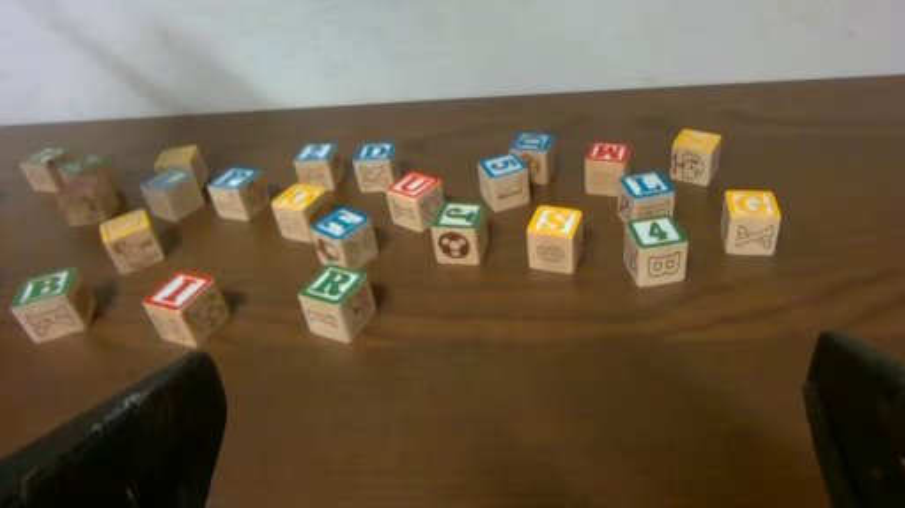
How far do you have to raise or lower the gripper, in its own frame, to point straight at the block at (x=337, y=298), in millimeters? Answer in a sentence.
The TCP, moving up or down in the tool frame to center on the block at (x=337, y=298), needs to go 118 millimeters down.
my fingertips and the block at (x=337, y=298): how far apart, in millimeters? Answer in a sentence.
The block at (x=337, y=298) is located 244 millimeters from the end effector's fingertips.
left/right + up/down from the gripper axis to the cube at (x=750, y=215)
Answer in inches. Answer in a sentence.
Aligning the claw with the cube at (x=750, y=215) in the gripper frame takes 6.0 inches right and 3.6 inches down.
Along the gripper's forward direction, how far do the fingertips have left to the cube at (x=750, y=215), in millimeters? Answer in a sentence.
In the pointing direction, the distance still to close between the jaws and the cube at (x=750, y=215) is 245 millimeters.
